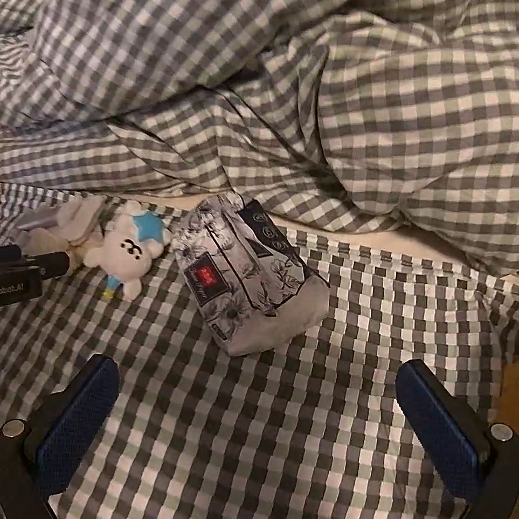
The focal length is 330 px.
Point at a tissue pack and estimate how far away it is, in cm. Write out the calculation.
Location: (249, 272)
Endpoints: (195, 299), (292, 245)
Size in pixels = sqrt((292 - 195)^2 + (299 - 245)^2) = 111 px
Actual size ≈ 8.2 cm
Distance from the camera = focal length * actual size / size in pixels = 330 * 8.2 / 111 = 24.4 cm
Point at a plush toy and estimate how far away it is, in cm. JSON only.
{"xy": [127, 251], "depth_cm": 24.5}
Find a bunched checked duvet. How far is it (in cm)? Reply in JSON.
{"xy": [313, 62], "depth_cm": 20.1}
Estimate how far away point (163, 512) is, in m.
0.158
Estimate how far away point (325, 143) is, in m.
0.247
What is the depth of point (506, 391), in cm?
15.4
